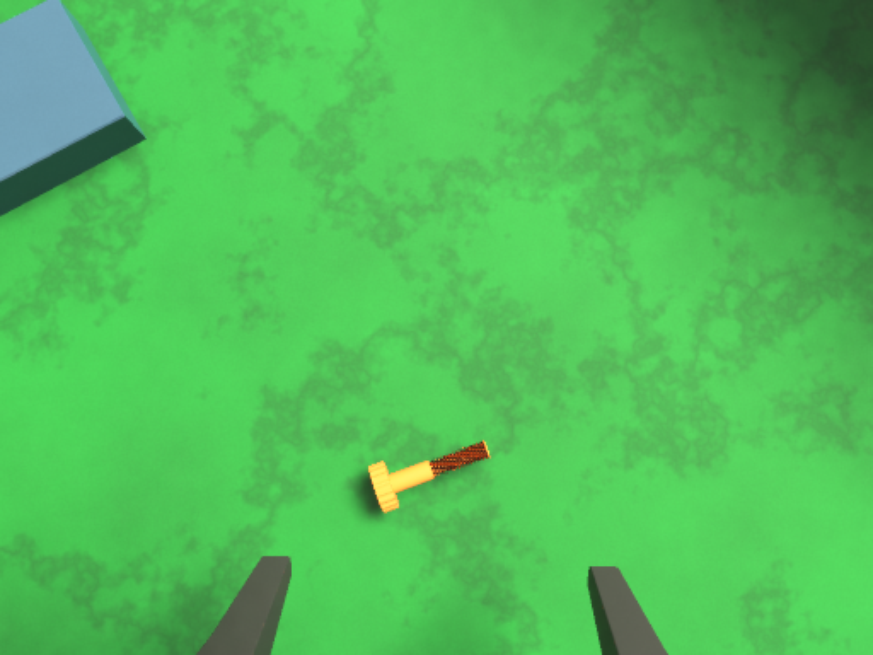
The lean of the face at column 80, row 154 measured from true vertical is 0°.
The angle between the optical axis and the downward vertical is 7°.
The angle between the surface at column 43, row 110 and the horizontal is 0°.
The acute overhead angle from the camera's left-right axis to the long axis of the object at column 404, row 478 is 20°.
